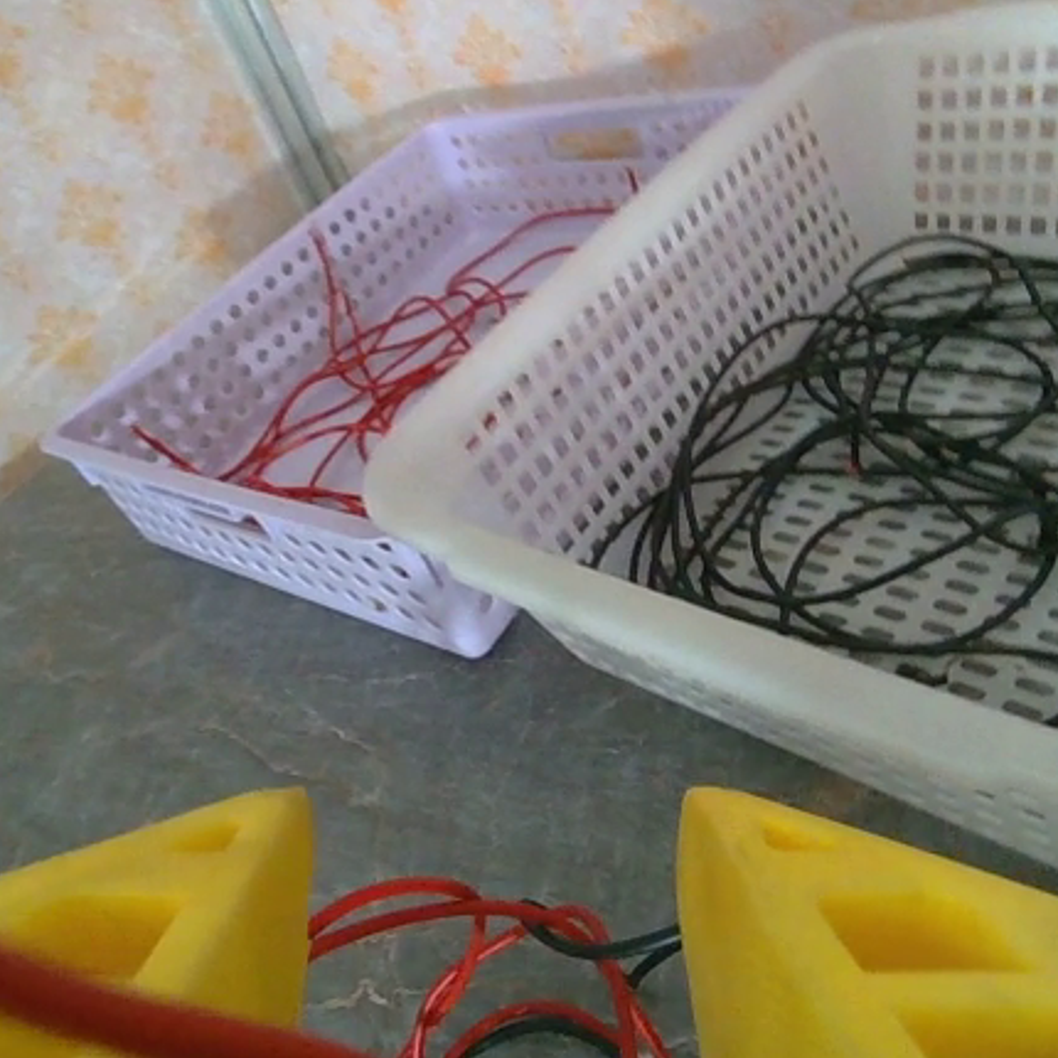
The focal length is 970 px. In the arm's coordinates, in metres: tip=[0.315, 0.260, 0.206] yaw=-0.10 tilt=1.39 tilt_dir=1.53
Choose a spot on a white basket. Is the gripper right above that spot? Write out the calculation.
White basket: at (1029, 126)
Going straight down, the gripper lands: below the picture
Offset right in the picture ≈ 0.204 m
Offset up in the picture ≈ 0.363 m
Picture right, in the arm's axes = (cos(yaw), sin(yaw)) = (cos(-0.10), sin(-0.10)) = (0.995, -0.100)
Picture up, in the arm's axes = (-sin(yaw), cos(yaw)) = (0.100, 0.995)
Move = offset right × picture right + offset up × picture up = 0.204 × (0.995, -0.100) + 0.363 × (0.100, 0.995) = (0.239, 0.341) m
Target = tip + move = (0.315, 0.260) + (0.239, 0.341) = (0.554, 0.601) m
Length of the move = √(0.239² + 0.341²) = 0.416 m
Lined up (within 0.02 m)? 0.416 ≥ 0.02, so no
